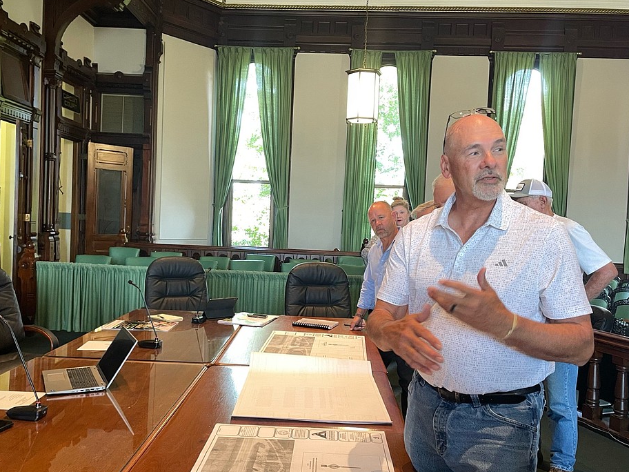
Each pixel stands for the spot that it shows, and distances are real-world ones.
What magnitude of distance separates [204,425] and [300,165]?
8.39m

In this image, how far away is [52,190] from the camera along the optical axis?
298 inches

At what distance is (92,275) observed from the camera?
217 inches

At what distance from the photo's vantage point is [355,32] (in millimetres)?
9733

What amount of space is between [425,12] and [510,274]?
924 cm

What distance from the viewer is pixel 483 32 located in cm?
973

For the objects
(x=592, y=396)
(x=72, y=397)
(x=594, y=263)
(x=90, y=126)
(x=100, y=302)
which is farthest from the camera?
(x=90, y=126)

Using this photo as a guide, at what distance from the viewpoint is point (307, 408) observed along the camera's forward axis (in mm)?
1799

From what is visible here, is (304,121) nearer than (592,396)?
No

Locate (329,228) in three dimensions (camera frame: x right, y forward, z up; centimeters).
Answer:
(25, 984, 13)

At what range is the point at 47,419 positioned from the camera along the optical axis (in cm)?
167

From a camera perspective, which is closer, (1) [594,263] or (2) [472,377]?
(2) [472,377]

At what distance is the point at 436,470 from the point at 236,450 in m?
0.49

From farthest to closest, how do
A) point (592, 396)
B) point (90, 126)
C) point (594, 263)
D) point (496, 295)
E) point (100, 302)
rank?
1. point (90, 126)
2. point (100, 302)
3. point (592, 396)
4. point (594, 263)
5. point (496, 295)

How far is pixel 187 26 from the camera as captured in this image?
9.34m

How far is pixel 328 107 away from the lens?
9.82m

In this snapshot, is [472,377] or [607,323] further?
[607,323]

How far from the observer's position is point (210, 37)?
976cm

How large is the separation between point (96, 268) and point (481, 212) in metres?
4.73

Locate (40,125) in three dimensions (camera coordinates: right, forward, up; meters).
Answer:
(-3.46, 7.27, 1.39)

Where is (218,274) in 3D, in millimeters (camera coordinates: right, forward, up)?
(-911, 5507, -369)

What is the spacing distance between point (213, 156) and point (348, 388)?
828cm

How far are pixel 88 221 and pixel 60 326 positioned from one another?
330cm
